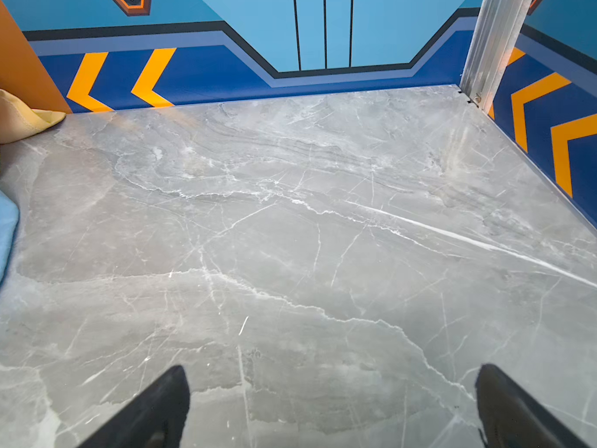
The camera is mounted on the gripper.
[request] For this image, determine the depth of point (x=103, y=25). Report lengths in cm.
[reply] about 37.2cm
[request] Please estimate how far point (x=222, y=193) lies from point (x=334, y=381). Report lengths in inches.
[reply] about 7.2in
